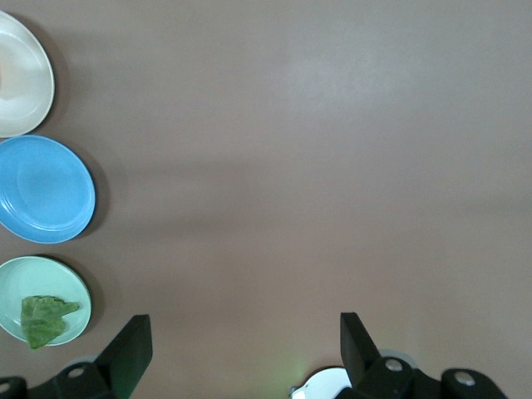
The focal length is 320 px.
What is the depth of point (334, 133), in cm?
55.8
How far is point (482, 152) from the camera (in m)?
0.563
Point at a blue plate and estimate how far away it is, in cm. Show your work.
Pixel: (46, 186)
Opposite edges: (47, 138), (47, 243)
Apparent size = 243 − 138 = 105 px
Real size ≈ 19.4 cm
Distance from the camera = focal length × real size ÷ apparent size = 320 × 19.4 ÷ 105 = 59.1 cm
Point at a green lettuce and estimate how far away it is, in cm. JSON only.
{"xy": [43, 323], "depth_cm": 63.5}
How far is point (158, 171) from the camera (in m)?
0.578
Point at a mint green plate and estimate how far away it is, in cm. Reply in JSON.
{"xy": [27, 276], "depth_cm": 63.0}
